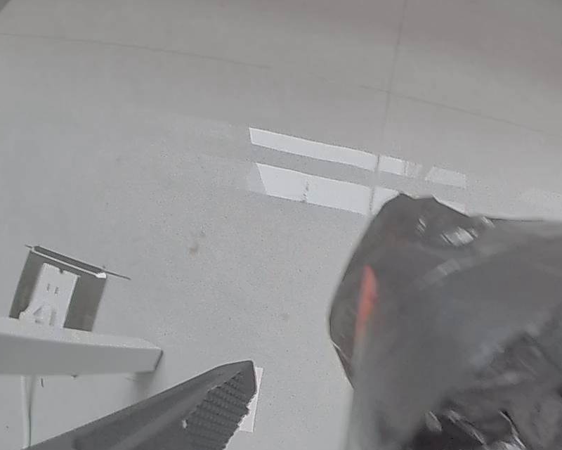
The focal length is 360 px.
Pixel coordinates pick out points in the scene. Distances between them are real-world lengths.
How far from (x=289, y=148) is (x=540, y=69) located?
1.499 feet

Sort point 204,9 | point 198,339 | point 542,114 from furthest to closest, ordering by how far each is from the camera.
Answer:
1. point 204,9
2. point 542,114
3. point 198,339

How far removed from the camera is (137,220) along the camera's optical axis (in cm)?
44.3

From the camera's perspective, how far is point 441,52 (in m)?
0.50

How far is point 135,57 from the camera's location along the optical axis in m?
0.53

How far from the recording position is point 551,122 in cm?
43.8

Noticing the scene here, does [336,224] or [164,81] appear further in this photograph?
[164,81]

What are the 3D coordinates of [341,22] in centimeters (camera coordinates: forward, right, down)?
(52.9, 8.0, -32.2)

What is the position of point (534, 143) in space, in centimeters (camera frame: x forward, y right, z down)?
(42.9, 36.2, -11.8)

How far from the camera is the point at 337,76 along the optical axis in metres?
0.49

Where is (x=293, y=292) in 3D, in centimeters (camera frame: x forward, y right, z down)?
(39.7, 1.2, 7.2)

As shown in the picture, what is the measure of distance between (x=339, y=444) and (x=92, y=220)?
370 millimetres

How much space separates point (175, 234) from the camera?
432 millimetres

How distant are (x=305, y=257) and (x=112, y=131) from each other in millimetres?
310

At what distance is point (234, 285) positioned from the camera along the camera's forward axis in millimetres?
407

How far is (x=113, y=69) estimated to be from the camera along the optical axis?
0.53 m

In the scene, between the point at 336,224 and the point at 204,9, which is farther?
the point at 204,9

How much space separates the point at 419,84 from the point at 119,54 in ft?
1.51

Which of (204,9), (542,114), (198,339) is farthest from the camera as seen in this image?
(204,9)

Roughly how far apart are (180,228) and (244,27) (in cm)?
32.3

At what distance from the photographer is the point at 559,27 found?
1.680 feet

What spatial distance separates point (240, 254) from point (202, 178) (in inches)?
4.21

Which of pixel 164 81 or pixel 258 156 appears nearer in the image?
pixel 258 156
